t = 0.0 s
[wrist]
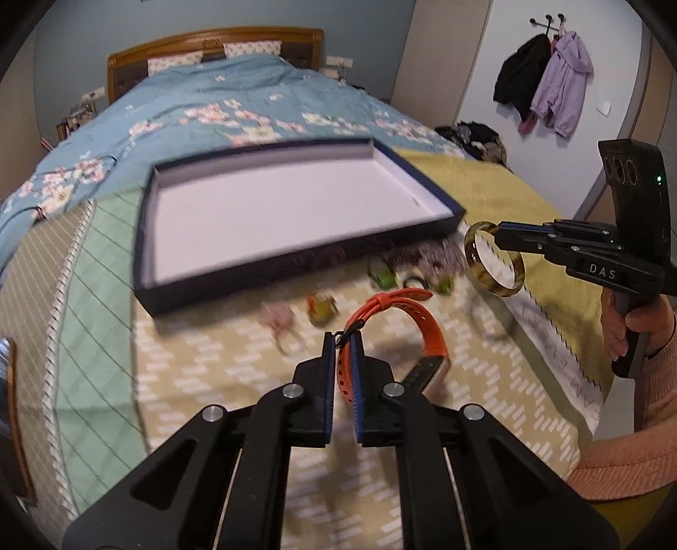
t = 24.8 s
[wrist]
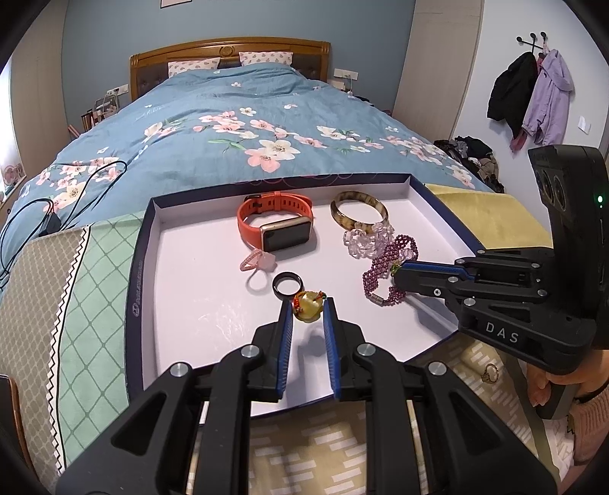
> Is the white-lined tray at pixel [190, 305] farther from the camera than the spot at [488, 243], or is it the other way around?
The spot at [488, 243], it's more distant.
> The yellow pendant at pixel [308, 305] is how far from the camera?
0.125 m from the camera.
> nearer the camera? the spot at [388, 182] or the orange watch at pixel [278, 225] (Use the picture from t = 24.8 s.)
Looks like the orange watch at pixel [278, 225].
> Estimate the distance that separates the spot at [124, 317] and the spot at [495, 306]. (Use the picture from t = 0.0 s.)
Around 0.304 m.
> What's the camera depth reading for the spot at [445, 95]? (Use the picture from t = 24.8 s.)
It's roughly 1.460 m from the lens.
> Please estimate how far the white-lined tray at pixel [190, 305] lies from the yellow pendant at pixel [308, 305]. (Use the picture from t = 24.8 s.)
Straight line: 0.087 m.
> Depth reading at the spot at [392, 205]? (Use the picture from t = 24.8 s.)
0.266 m from the camera.
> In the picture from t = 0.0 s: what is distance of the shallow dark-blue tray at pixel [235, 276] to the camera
0.163 m.
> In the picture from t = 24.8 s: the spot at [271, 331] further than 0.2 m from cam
no
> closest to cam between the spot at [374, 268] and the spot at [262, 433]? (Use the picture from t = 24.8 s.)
The spot at [262, 433].
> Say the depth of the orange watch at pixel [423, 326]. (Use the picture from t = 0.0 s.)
Estimated at 0.146 m.
